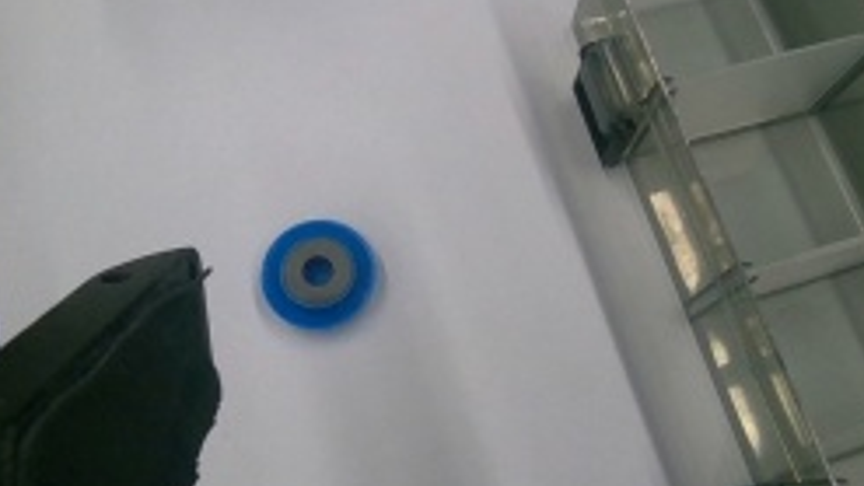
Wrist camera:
How far should the jaws open to grab the blue disc, in meters? A rough figure will do. Format: JSON
=> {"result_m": 0.03}
For this image, determine the depth of the blue disc. I need it in meters. A rough figure will do. Format: JSON
=> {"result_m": 0.20}
